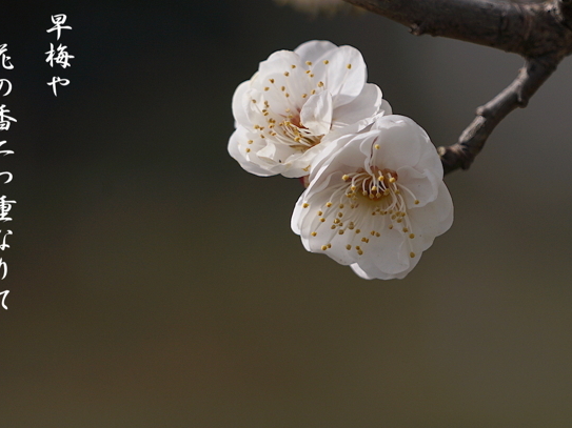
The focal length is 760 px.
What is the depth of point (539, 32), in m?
0.12
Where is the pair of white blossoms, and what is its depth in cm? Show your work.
Position in the image: (341, 160)
Edge pixels: (264, 61), (419, 259)
Span in pixels = √((419 - 264)² + (259 - 61)²) = 251 px
True span ≈ 3.9 cm
Depth = focal length × true span / span in pixels = 760 × 3.9 / 251 = 11.8 cm
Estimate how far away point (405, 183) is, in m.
0.12
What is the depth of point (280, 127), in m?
0.12
